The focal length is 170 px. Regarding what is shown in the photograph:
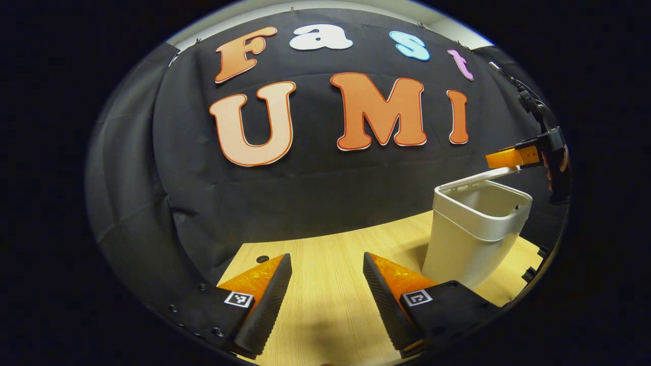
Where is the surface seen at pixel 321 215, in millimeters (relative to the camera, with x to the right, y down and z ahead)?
(-14, 117, 601)

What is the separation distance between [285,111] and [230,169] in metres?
0.294

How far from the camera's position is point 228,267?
1.542ft

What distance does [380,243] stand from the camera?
0.556m

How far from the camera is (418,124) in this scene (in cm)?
50.4

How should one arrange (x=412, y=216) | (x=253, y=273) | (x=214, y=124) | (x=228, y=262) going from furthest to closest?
(x=412, y=216), (x=228, y=262), (x=214, y=124), (x=253, y=273)

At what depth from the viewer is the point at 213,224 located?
0.522m

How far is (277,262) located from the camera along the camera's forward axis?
0.123 meters

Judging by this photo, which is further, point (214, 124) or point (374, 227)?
point (374, 227)

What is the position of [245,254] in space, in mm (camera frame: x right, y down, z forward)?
(-329, 314, 559)

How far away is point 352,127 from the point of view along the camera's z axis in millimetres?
492

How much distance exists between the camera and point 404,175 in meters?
0.579

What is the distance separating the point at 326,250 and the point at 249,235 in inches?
12.81

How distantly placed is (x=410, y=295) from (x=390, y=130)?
56.3cm

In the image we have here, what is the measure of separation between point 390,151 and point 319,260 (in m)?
0.501

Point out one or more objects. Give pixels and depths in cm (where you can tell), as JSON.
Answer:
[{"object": "white garbage bin", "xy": [475, 239]}, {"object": "wooden table", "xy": [330, 239], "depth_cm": 63.1}]

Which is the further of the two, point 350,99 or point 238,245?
point 238,245

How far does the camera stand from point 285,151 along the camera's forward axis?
497 mm
